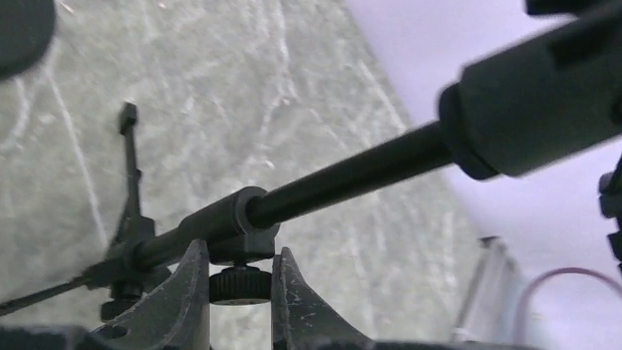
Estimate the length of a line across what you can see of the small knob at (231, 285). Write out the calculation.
Actual size: about 1.5 cm
Edge pixels: (209, 285), (270, 285)
Size in pixels = 270 - 209 = 61 px
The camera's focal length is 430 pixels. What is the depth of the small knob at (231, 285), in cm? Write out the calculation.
Depth = focal length * actual size / size in pixels = 430 * 1.5 / 61 = 10.6 cm
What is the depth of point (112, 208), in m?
0.272
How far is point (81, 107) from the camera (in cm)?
27.6
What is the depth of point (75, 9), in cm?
29.1
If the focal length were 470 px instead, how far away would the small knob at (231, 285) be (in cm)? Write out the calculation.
Depth = focal length * actual size / size in pixels = 470 * 1.5 / 61 = 11.6 cm
